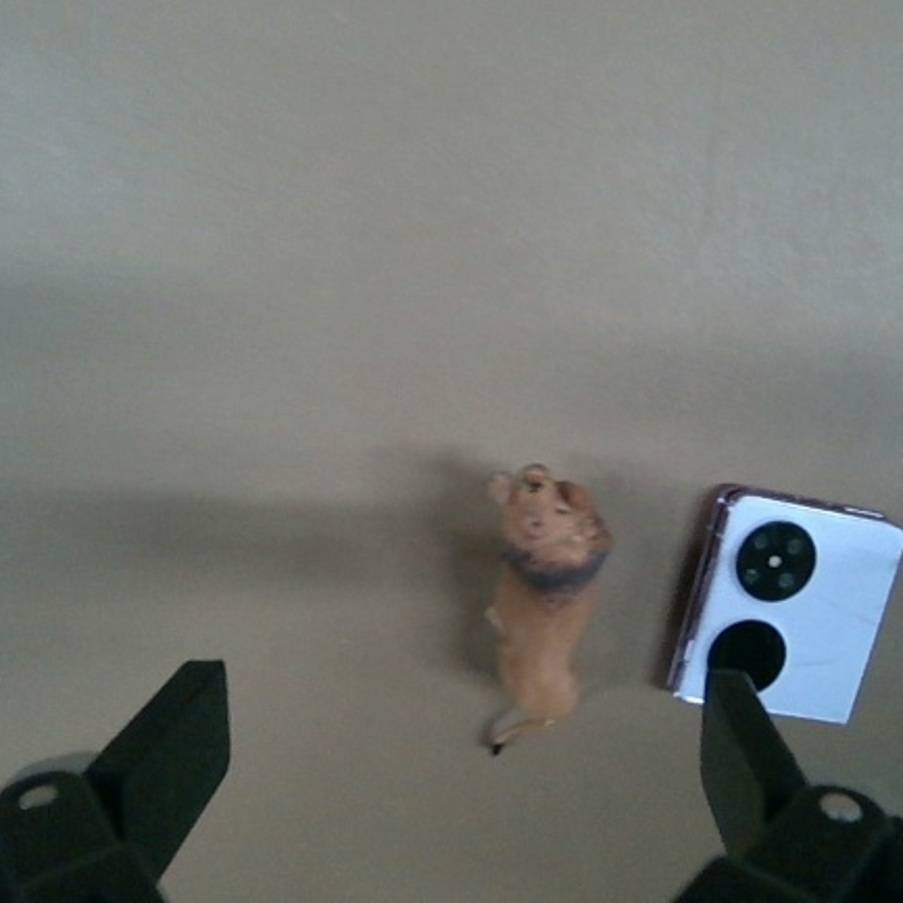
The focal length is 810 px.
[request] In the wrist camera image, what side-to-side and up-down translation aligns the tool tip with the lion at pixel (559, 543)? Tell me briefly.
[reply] Approximately 2.2cm right and 1.8cm up.
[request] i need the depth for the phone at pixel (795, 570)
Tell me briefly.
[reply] Somewhere near 30.4cm.
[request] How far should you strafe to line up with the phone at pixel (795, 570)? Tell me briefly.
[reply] Looks like 11.5cm right.
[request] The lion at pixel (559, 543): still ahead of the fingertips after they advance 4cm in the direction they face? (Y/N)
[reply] Y
